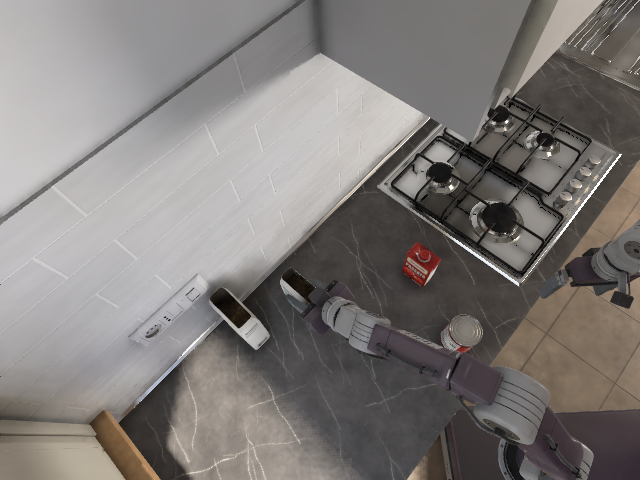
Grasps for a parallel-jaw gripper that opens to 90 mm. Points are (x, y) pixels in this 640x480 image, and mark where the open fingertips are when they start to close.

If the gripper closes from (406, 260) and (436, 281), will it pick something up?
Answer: No

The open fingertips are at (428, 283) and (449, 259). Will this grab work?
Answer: No

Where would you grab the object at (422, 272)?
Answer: [[404, 253], [432, 274]]

